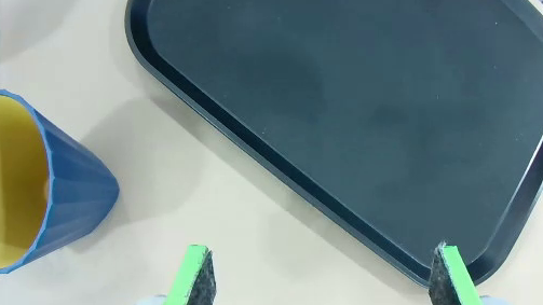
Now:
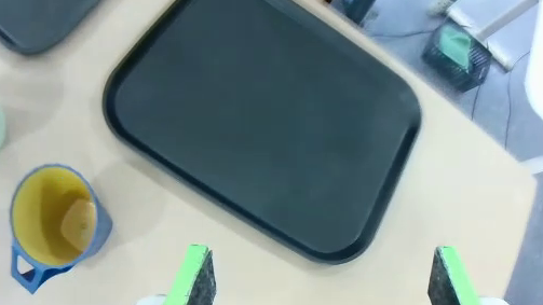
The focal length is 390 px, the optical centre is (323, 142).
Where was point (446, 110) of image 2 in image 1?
out of view
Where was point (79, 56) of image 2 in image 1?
out of view
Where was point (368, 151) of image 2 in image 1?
[511, 126]
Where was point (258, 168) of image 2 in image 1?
[355, 131]
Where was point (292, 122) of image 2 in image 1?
[411, 68]
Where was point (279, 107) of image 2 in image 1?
[394, 43]
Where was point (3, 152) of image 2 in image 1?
out of view
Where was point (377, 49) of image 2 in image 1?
out of view
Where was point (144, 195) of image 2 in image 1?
[172, 154]
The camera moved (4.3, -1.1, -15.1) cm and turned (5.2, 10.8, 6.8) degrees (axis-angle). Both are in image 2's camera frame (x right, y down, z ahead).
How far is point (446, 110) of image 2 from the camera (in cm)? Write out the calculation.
Match in image 1: out of view, so can't triangulate
Depth by eye ≈ 55.5 cm
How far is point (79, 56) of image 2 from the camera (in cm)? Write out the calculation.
Match in image 1: out of view, so can't triangulate
Depth by eye ≈ 38.2 cm
